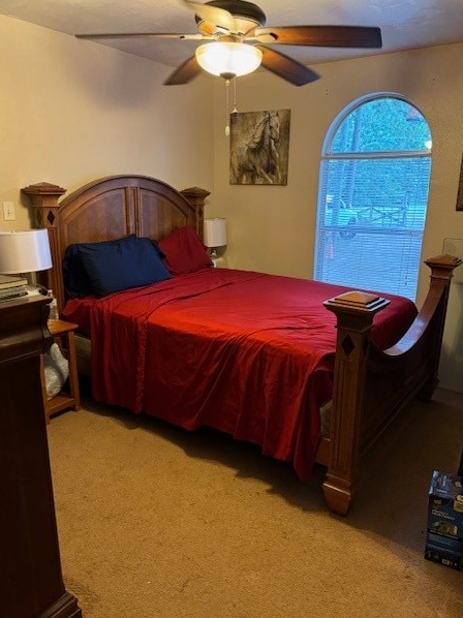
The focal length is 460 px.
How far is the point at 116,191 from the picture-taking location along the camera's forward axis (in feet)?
12.0

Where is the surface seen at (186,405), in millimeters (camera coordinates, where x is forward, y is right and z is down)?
(2609, -256, 551)

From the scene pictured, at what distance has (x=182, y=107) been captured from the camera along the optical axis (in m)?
4.25

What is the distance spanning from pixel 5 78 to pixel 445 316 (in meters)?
3.47

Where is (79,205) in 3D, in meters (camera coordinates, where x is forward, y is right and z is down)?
(3.38, -1.11, -0.76)

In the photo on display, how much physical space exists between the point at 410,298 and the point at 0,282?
132 inches

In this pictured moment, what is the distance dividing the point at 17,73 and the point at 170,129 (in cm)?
146

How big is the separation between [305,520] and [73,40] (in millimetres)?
3404

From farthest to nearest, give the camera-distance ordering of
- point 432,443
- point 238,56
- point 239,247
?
point 239,247, point 432,443, point 238,56

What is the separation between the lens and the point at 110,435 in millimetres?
2794

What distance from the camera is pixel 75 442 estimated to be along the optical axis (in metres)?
2.71

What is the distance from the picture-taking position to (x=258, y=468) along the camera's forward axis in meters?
2.47

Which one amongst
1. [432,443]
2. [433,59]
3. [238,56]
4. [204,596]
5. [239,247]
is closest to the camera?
[204,596]

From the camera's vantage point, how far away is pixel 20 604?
134 centimetres

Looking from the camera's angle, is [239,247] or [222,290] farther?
[239,247]

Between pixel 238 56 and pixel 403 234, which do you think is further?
pixel 403 234

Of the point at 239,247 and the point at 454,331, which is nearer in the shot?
the point at 454,331

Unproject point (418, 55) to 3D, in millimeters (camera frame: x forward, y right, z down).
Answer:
(3438, 1390, -1889)

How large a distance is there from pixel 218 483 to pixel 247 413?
15.2 inches

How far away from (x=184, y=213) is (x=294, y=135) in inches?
47.8

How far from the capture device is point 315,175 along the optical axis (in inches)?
162

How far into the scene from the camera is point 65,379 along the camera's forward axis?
304 cm

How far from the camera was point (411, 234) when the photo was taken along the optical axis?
3.80 meters
